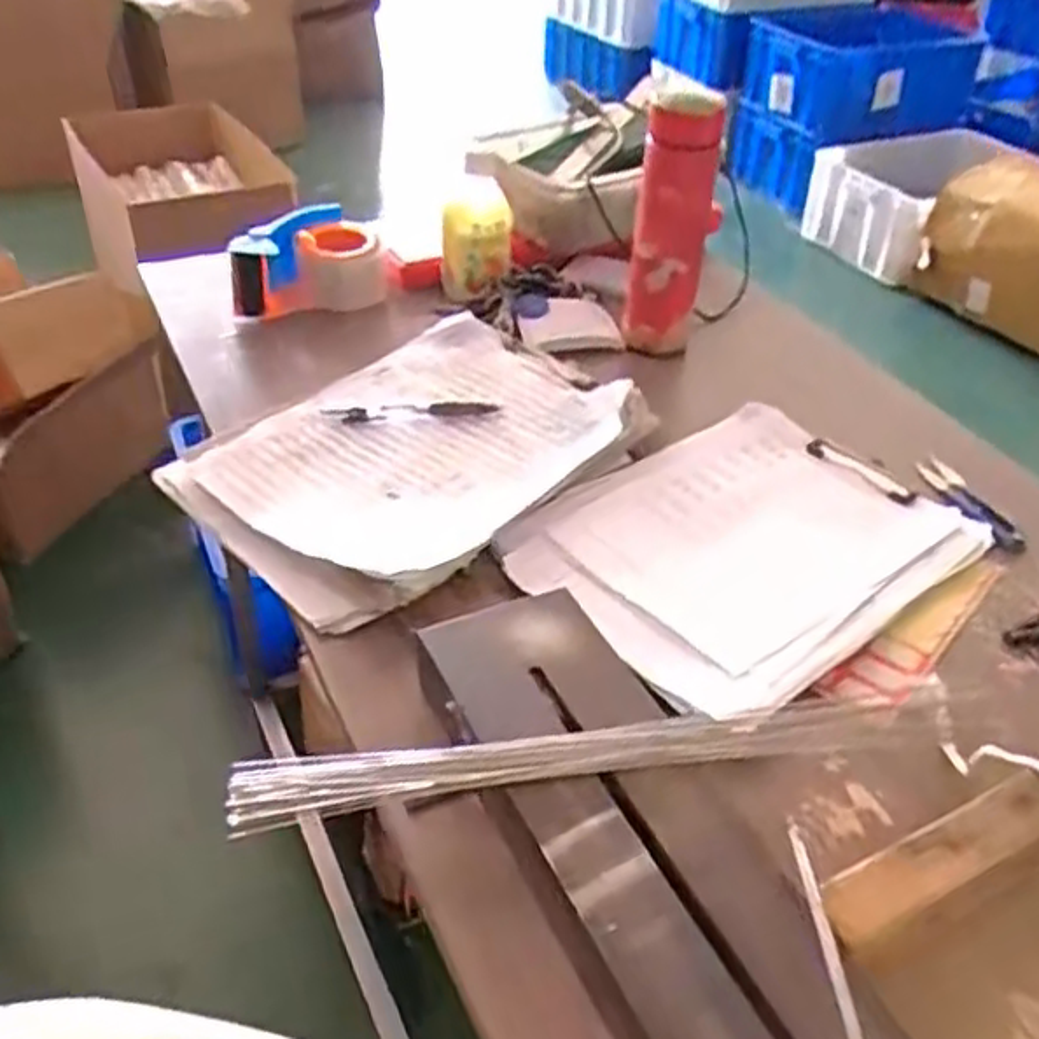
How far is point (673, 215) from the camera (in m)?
0.800
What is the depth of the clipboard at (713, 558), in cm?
70.2
